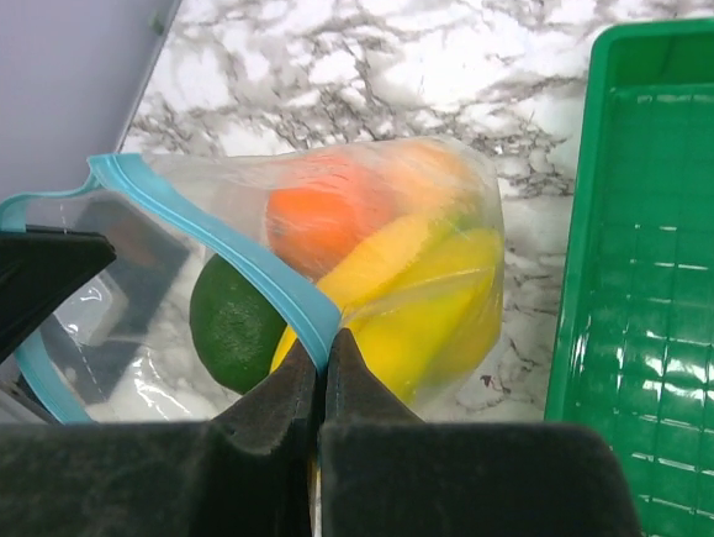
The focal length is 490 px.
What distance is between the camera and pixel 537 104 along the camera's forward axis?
41.9cm

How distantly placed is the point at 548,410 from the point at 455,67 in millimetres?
317

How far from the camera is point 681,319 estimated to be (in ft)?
1.125

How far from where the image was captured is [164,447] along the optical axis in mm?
32

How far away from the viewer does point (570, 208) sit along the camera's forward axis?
391 mm

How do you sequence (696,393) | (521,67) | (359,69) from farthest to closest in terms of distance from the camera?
1. (359,69)
2. (521,67)
3. (696,393)

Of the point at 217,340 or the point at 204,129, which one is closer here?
the point at 217,340

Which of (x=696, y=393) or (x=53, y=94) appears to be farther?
(x=53, y=94)

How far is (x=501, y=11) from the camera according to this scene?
450mm

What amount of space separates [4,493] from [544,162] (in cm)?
42.9

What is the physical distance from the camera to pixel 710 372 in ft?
1.082

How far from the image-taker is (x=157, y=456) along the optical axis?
0.031m

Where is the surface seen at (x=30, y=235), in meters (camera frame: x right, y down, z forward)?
(-0.133, -0.014, 0.193)

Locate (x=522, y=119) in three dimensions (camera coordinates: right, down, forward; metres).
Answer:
(0.143, -0.129, 0.421)

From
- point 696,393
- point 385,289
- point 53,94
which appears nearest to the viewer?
point 385,289

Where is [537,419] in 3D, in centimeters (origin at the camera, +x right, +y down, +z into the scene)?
(13.8, 11.5, 36.8)

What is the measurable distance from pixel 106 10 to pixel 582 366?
0.679 m

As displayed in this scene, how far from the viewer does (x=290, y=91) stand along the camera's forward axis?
52.6cm

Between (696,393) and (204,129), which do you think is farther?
(204,129)

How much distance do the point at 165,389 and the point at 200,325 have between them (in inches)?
12.40

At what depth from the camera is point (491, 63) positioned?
1.454 ft

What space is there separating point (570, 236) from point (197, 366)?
37.4 cm

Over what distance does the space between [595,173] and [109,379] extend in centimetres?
52.1
